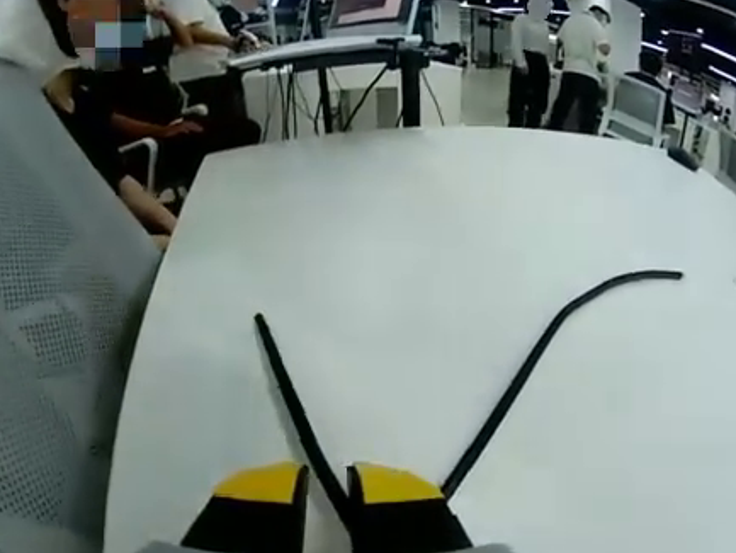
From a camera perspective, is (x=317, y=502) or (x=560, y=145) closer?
(x=317, y=502)

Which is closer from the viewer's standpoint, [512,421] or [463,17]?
[512,421]

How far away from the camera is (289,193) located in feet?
1.145

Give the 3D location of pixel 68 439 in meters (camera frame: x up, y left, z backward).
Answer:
(-0.093, 0.173, -0.138)

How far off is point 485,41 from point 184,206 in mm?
5954

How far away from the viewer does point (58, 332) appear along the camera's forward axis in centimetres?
16.0

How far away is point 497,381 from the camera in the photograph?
0.553ft

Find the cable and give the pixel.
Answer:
[527,363]

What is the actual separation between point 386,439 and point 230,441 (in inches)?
2.81

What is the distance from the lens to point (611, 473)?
0.121 metres

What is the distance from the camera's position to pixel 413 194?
1.113 ft

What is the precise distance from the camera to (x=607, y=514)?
105 mm

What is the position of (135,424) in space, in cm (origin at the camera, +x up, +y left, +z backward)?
(-7.5, 11.9, -14.4)

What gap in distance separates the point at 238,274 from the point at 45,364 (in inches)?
5.88

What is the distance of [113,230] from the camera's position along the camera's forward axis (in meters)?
0.229

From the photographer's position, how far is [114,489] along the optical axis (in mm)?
113

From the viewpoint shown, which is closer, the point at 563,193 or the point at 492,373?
the point at 492,373

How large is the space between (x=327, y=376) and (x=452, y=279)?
0.359 feet
